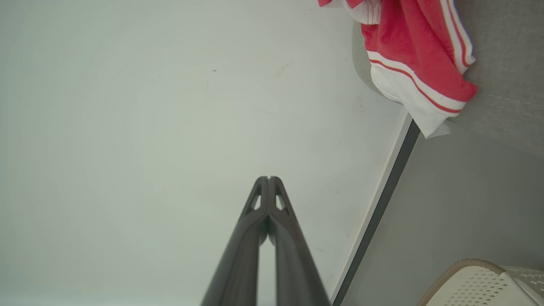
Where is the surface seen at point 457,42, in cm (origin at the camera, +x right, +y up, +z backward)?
(14.3, 9.7, -14.6)

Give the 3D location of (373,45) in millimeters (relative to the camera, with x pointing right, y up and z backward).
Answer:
(129, 154, -250)

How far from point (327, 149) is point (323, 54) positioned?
0.251m

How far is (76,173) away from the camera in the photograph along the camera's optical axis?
1.950ft

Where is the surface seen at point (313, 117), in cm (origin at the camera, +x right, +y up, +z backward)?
(11.8, 14.4, -56.1)

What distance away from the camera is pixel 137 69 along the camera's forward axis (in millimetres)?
486

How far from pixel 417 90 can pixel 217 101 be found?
0.450 metres

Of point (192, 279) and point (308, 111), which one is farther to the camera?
point (192, 279)

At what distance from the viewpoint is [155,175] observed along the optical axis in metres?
0.620

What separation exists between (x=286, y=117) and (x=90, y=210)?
700 mm

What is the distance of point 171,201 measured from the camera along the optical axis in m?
0.667

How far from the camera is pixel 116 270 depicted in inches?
31.45

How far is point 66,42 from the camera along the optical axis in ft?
1.455

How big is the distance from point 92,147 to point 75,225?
335 mm

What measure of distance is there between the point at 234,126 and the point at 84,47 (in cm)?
38.5

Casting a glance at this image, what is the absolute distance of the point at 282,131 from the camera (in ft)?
1.890

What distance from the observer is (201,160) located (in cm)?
60.6

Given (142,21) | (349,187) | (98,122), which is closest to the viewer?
(142,21)

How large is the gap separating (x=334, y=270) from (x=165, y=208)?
0.704 m

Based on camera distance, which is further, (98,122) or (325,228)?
(325,228)

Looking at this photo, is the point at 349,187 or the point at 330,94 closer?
the point at 330,94

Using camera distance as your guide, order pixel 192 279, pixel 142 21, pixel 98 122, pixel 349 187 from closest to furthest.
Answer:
1. pixel 142 21
2. pixel 98 122
3. pixel 349 187
4. pixel 192 279

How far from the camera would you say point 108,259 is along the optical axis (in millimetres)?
769
